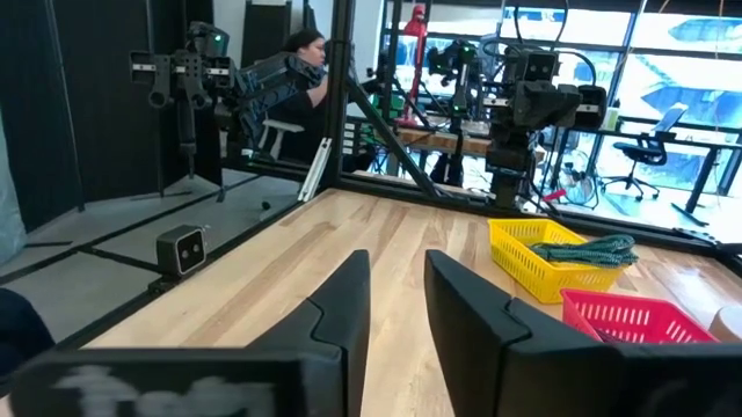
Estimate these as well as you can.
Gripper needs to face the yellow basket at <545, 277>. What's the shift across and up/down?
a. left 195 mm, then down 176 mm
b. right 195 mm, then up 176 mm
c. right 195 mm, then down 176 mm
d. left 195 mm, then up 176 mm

c

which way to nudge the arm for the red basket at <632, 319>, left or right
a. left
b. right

b

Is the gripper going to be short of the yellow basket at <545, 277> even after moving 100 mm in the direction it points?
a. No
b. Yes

b

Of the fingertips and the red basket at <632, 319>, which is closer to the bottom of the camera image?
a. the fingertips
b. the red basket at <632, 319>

b

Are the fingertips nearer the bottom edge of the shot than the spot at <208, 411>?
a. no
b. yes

a

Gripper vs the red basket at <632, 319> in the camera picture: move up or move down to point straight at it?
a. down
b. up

a

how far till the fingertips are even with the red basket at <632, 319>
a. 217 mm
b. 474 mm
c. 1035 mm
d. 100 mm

a

